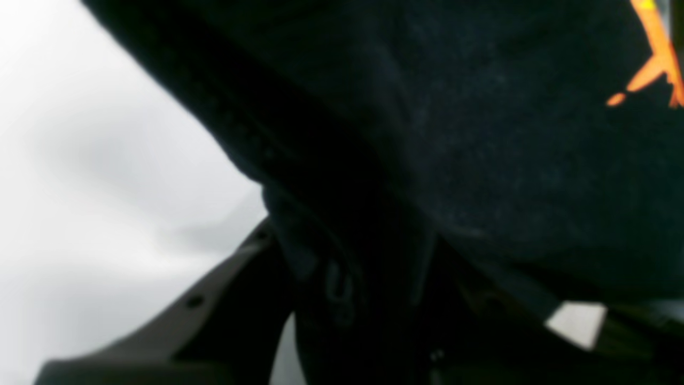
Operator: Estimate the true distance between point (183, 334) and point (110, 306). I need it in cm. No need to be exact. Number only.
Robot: 12
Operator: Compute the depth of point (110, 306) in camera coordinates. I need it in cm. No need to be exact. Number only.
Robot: 13
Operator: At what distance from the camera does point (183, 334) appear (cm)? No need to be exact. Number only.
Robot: 5
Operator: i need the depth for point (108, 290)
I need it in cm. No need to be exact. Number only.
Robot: 13
